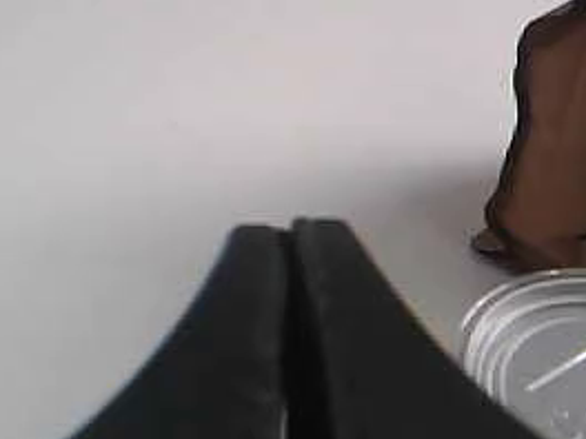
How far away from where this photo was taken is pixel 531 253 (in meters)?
0.423

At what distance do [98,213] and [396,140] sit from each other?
0.465 ft

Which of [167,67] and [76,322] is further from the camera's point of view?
[167,67]

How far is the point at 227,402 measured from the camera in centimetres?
8.2

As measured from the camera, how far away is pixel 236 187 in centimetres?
47.0

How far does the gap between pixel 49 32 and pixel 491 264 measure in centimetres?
27.2

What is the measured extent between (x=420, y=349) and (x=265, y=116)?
16.89 inches

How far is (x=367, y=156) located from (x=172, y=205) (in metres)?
0.093

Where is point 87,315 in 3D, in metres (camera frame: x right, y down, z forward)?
(-0.074, 0.034, 0.404)

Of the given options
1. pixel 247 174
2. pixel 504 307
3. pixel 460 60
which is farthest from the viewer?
pixel 460 60

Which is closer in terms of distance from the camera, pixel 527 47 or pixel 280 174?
pixel 527 47

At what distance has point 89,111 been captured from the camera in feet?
1.675

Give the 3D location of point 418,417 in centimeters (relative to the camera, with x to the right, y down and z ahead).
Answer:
(0.9, 1.4, 8.0)

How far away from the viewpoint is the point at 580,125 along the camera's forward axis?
1.271ft

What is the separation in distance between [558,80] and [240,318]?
0.310m

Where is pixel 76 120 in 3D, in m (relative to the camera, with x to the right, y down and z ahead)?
(-0.100, -0.045, 0.503)

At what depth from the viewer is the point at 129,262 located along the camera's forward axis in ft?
1.402

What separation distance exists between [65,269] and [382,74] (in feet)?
0.675

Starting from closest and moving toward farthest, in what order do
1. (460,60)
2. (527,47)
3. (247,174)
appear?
(527,47) < (247,174) < (460,60)

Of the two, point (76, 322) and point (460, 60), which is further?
point (460, 60)

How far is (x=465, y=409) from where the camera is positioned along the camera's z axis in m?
0.083

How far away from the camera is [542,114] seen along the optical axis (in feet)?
1.281

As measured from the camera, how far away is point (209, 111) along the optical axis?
51.6cm
